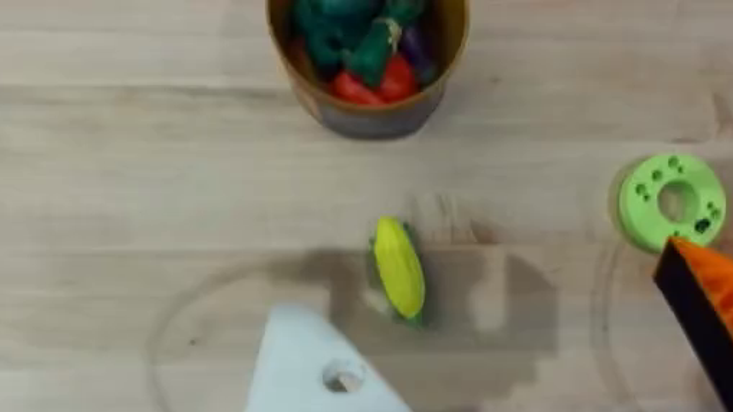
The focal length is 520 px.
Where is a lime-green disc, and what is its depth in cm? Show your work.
Position in the image: (676, 177)
Edge pixels: (618, 203), (725, 203)
Apparent size = 725 - 618 = 107 px
Physical size ~ 9.4 cm
Depth = focal length * physical size / apparent size = 520 * 9.4 / 107 = 45.7 cm
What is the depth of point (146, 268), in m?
0.436
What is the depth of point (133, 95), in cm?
47.4
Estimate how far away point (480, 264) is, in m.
0.465
